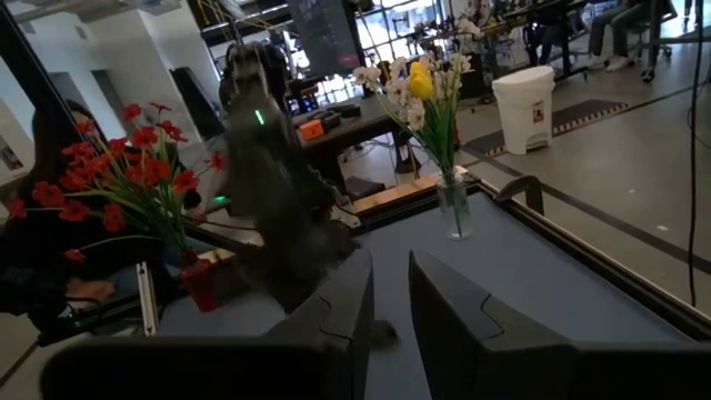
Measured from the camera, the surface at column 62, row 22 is 4.55 metres away.
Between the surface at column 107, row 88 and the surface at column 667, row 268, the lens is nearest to the surface at column 667, row 268.
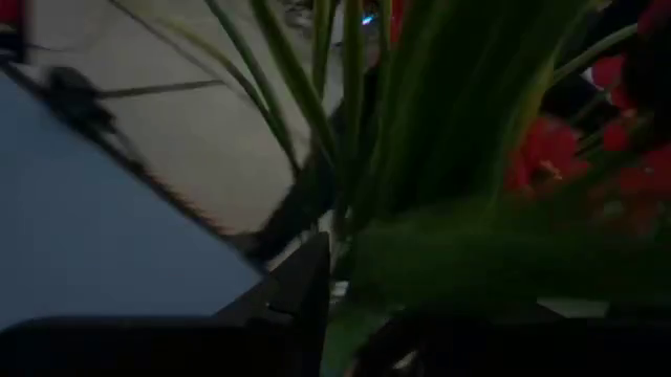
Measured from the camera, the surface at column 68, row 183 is 0.33 metres away.
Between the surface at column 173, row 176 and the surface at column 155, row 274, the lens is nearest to the surface at column 155, row 274.
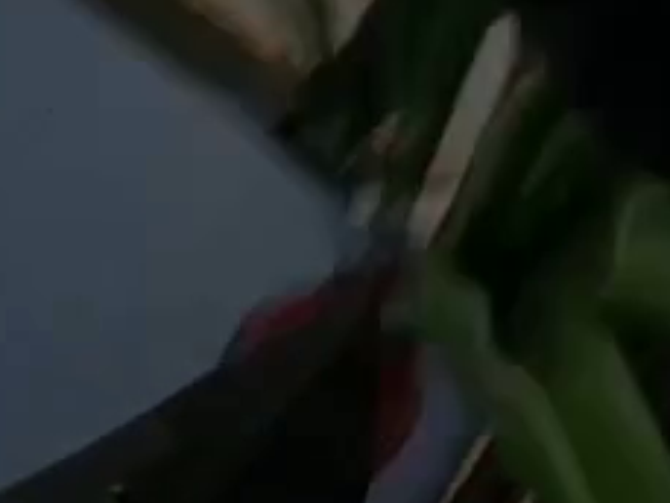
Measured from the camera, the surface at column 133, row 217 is 0.39 metres away.
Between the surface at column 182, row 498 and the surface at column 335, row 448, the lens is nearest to the surface at column 182, row 498.
